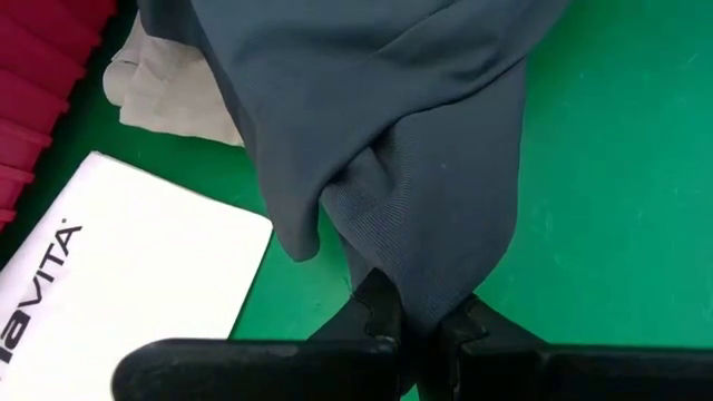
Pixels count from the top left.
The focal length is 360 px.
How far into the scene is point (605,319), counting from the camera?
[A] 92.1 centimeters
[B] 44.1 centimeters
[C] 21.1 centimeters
[C] 21.1 centimeters

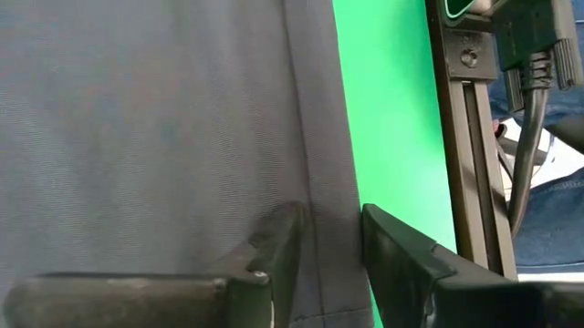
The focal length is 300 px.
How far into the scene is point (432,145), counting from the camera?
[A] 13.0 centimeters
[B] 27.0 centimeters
[A] 13.0 centimeters

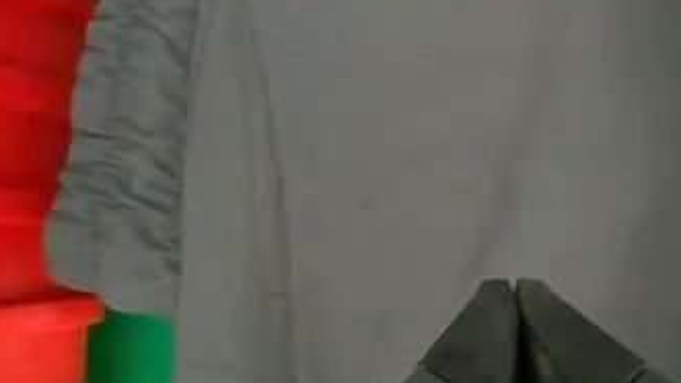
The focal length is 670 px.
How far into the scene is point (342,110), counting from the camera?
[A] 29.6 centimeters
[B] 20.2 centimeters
[B] 20.2 centimeters

